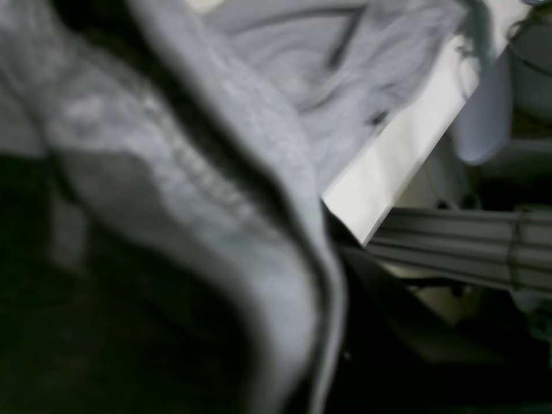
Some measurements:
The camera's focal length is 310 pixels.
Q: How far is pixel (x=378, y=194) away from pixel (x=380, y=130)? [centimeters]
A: 6.7
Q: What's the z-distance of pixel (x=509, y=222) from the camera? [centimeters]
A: 31.2
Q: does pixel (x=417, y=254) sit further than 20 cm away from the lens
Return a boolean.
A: True
